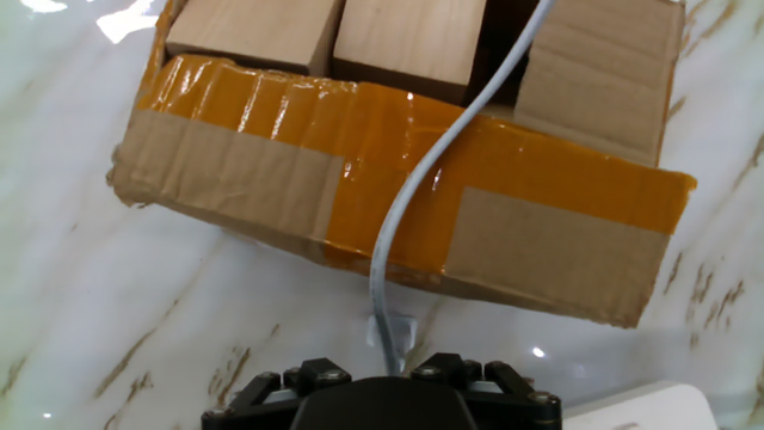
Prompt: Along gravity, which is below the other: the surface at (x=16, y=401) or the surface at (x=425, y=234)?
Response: the surface at (x=16, y=401)

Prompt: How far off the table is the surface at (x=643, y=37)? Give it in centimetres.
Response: 14.0 cm

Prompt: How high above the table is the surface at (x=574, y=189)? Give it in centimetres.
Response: 15.1 cm

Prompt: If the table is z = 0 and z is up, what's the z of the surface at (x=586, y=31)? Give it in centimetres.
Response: 14.4 cm

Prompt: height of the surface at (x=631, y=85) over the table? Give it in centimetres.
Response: 14.2 cm

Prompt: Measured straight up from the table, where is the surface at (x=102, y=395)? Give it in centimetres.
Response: 0.0 cm

